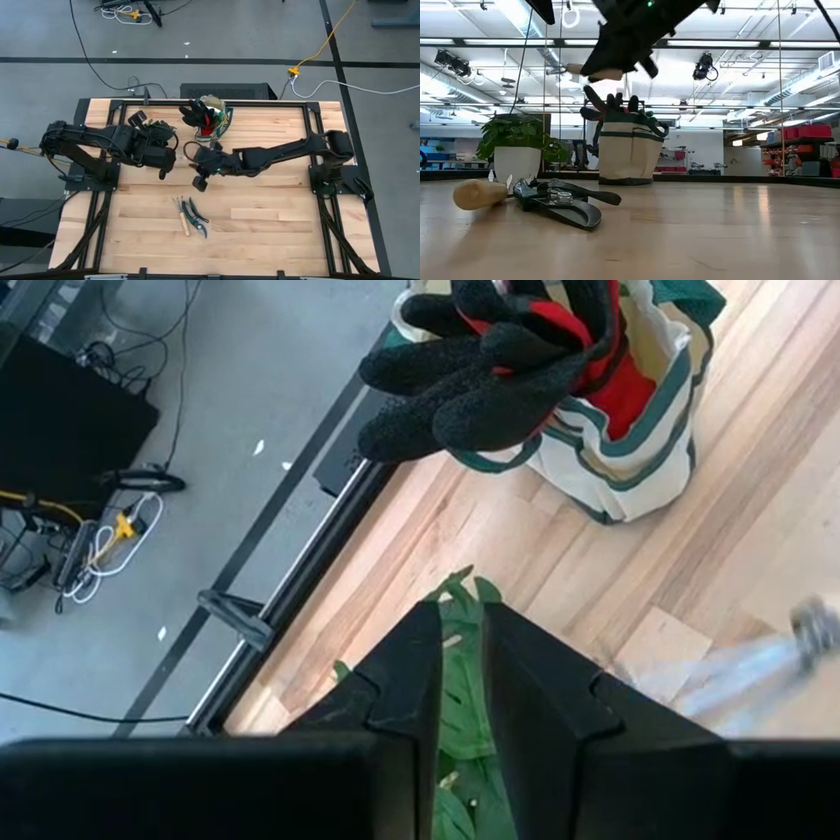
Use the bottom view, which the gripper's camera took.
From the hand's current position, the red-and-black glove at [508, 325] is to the right.
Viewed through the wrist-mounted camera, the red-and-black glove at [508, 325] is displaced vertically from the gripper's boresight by 59 mm up.
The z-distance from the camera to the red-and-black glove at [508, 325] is 264 mm.
